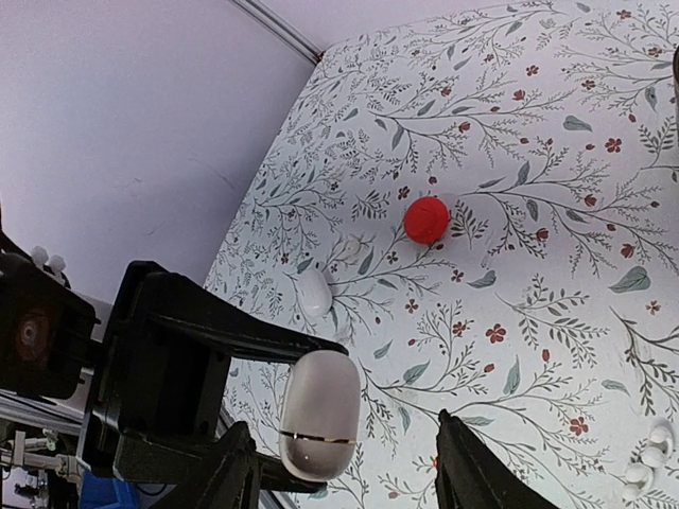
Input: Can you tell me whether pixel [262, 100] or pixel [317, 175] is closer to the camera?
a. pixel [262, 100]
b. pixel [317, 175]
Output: b
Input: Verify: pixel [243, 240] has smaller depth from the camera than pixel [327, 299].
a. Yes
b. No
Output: b
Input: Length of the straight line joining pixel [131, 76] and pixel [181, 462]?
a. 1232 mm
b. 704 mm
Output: b
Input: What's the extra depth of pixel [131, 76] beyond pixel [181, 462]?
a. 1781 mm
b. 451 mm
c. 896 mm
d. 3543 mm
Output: b
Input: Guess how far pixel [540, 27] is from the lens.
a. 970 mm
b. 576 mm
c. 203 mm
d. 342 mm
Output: d
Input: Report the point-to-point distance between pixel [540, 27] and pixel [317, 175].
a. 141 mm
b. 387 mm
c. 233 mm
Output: b
